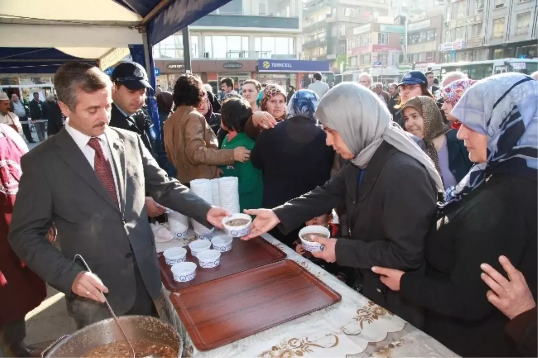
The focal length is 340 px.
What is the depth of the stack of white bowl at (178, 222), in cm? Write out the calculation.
Edge pixels: (177, 212), (177, 238)
Real span: about 17.8 cm
Span in the image = 238 - 212 = 26 px
Distance from the camera = focal length * real span / span in the image = 340 * 17.8 / 26 = 232.8 cm
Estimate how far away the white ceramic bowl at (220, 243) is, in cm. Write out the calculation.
Edge pixels: (210, 241), (232, 241)
Real span: about 13.2 cm
Span in the image = 232 - 210 = 22 px
Distance from the camera = focal length * real span / span in the image = 340 * 13.2 / 22 = 204.0 cm
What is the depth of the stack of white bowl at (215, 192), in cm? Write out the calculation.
Edge pixels: (214, 178), (215, 205)
Real span: about 19.5 cm
Span in the image = sqrt((215 - 214)^2 + (205 - 178)^2) = 27 px
Distance from the camera = focal length * real span / span in the image = 340 * 19.5 / 27 = 245.6 cm
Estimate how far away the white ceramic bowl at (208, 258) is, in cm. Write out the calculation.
Edge pixels: (196, 256), (220, 256)
Real span: about 12.9 cm
Span in the image = 220 - 196 = 24 px
Distance from the camera = focal length * real span / span in the image = 340 * 12.9 / 24 = 182.8 cm
